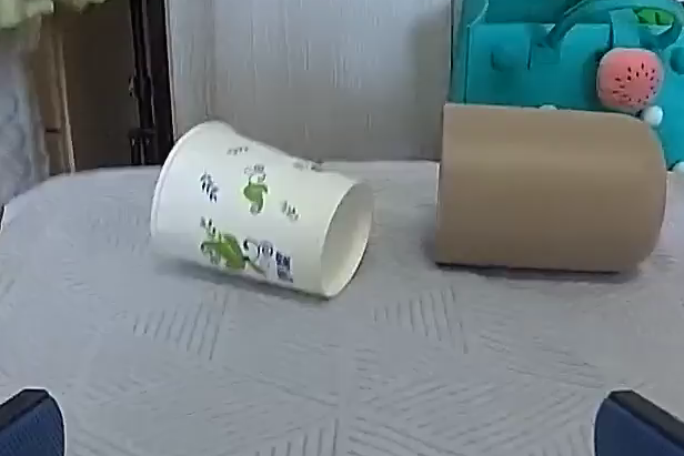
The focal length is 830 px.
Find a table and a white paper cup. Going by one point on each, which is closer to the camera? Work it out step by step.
Table: at (312, 408), depth: about 28.3 cm
White paper cup: at (262, 211), depth: about 34.2 cm
Comparison: 28.3 < 34.2
Closer: table
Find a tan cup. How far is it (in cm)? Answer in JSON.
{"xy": [547, 189], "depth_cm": 35.0}
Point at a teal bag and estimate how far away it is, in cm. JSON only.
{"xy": [584, 64], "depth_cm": 81.3}
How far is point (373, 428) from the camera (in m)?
0.271
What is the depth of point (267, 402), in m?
0.287
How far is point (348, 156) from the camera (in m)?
1.042
